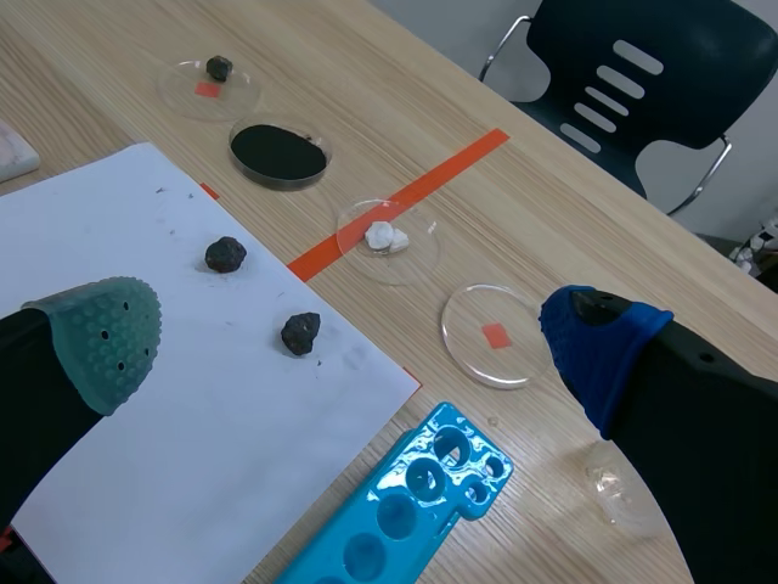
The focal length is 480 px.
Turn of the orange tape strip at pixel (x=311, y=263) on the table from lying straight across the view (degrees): 49
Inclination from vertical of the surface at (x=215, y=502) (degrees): 89
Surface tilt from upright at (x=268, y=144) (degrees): 87
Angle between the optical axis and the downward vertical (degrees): 37
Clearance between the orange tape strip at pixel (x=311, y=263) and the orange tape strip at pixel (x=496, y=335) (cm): 12.1
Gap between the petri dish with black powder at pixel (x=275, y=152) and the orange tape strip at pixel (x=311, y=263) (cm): 4.8
